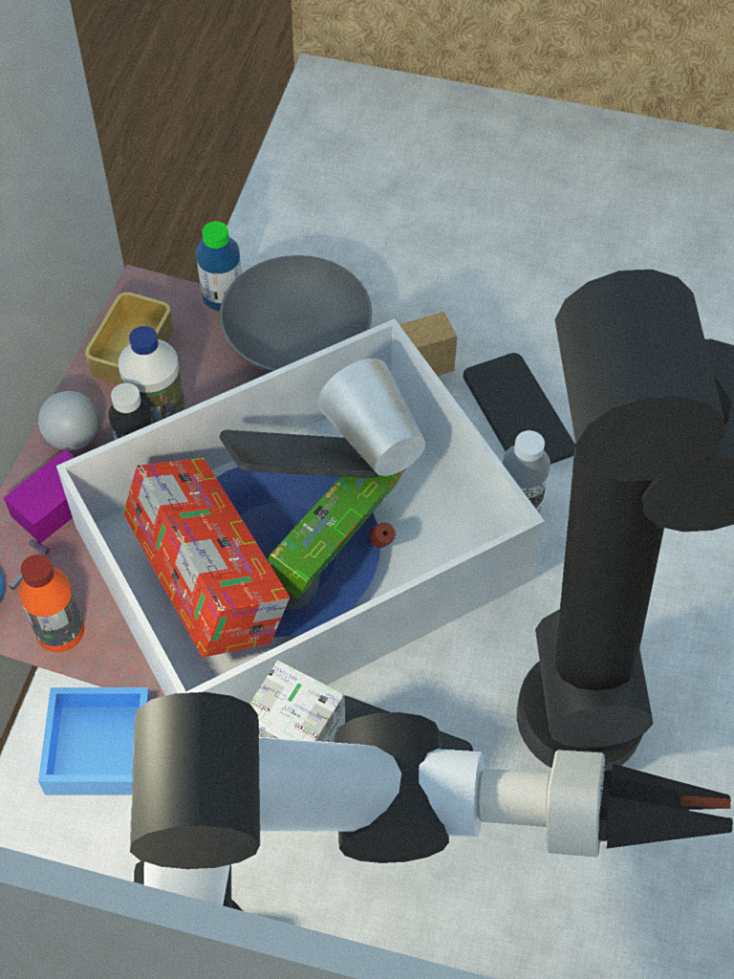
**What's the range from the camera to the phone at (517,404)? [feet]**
5

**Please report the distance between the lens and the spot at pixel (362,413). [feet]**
5

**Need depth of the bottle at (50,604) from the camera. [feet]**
5

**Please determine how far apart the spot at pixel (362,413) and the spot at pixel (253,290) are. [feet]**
1

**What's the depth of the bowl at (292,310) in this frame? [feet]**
6

